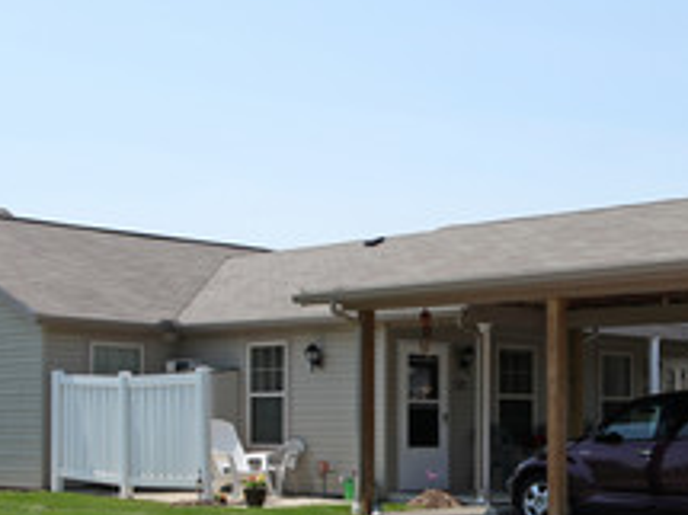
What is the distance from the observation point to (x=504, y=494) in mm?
19453

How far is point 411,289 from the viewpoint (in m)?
15.8

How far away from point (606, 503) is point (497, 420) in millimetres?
5437

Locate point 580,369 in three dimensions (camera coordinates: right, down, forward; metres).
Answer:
(3.10, 1.47, 18.51)

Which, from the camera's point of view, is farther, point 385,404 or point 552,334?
point 385,404

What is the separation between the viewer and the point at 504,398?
66.1 feet

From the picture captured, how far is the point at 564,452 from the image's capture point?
580 inches

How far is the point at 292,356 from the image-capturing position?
68.0 feet

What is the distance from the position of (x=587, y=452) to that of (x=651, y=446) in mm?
857

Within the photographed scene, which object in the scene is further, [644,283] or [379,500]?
[379,500]

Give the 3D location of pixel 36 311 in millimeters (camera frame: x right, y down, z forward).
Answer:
(-4136, 782, 20599)

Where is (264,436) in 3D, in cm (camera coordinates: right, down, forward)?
(-114, 263, 2117)

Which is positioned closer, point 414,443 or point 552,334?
point 552,334

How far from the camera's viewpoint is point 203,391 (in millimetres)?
18659

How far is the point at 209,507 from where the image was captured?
1745 cm

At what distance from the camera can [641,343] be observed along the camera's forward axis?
21.5 m

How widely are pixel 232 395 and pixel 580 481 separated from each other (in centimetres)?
778

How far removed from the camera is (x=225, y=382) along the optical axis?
2136 cm

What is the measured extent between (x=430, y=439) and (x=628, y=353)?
3732 millimetres

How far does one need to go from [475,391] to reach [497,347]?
2.42ft

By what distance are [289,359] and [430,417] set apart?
224 centimetres
